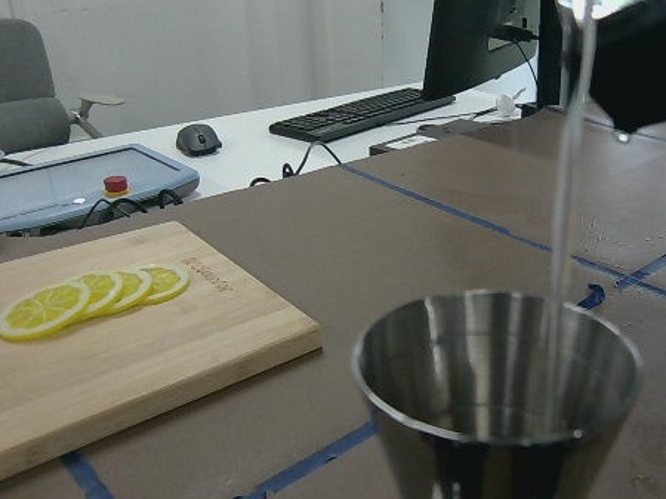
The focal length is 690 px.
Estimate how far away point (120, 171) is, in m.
1.02
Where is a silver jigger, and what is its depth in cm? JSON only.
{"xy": [496, 459], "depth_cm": 15.2}
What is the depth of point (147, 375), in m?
0.40
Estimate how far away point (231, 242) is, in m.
0.62
